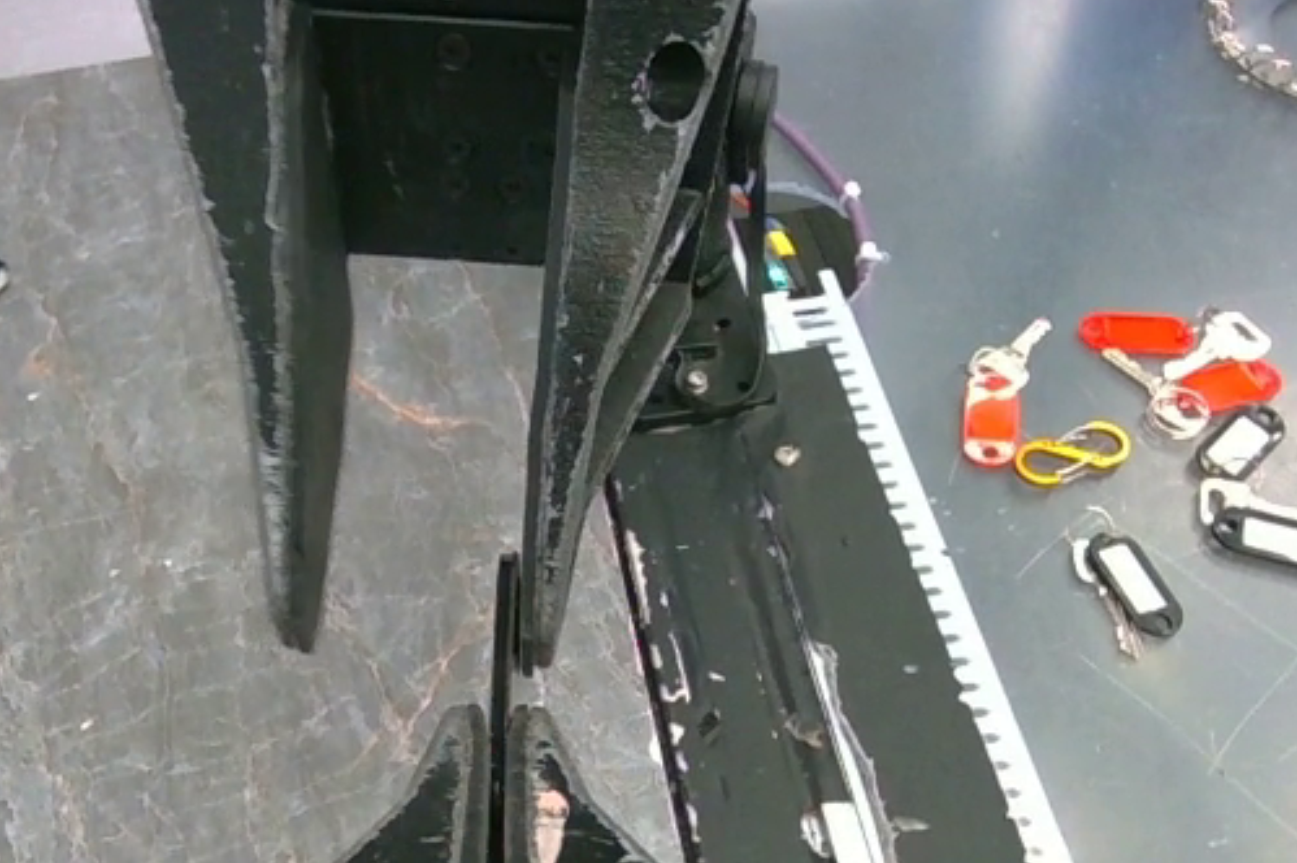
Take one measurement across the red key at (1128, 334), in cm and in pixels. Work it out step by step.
Physical size ≈ 5.0 cm
Edge pixels: (1079, 334), (1194, 334)
Size in pixels = 1194 − 1079 = 115 px
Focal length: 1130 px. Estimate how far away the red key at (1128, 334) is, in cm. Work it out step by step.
Distance = focal length × physical size ÷ size in pixels = 1130 × 5.0 ÷ 115 = 49.1 cm
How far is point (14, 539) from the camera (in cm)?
50.4
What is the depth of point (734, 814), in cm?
41.0
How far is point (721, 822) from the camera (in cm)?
40.9
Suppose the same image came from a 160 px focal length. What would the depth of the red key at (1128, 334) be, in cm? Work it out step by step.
Distance = focal length × physical size ÷ size in pixels = 160 × 5.0 ÷ 115 = 7.0 cm
